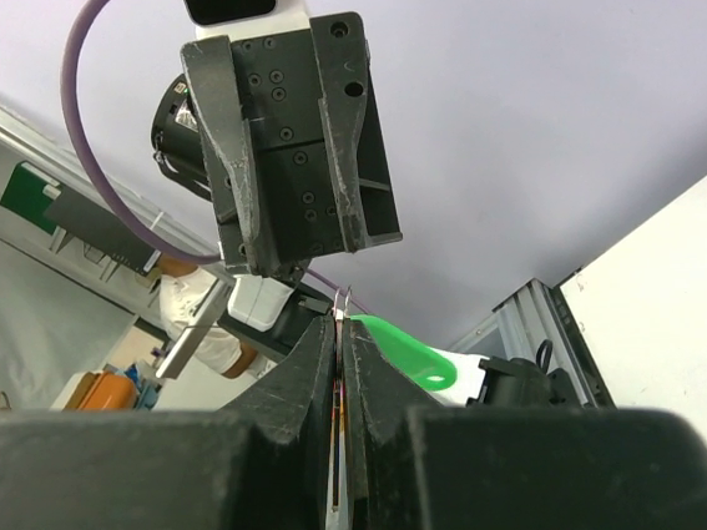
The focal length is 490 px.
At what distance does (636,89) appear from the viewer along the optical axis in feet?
2.04

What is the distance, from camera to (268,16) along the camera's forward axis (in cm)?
23.1

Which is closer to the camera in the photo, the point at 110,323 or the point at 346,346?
the point at 346,346

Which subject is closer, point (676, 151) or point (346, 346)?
point (346, 346)

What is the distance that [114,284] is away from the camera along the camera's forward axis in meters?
3.10

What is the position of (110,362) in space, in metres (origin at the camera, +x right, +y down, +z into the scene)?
(-1.478, 0.591, 2.944)

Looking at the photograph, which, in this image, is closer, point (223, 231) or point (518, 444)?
point (518, 444)

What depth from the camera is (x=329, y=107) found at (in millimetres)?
186

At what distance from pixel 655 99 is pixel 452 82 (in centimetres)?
26.0

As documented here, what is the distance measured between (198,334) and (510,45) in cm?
78.2

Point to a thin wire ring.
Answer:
(343,303)

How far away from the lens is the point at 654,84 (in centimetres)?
61.6

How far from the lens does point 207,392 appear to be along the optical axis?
2911 mm

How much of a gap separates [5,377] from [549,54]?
292.9cm

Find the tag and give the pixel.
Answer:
[409, 351]

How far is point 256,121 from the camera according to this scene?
214 millimetres

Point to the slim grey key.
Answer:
(338, 455)

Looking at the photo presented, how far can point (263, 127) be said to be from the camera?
21.5 centimetres

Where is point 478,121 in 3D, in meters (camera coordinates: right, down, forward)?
(0.166, -0.191, 0.656)

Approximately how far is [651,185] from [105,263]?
2.98 meters
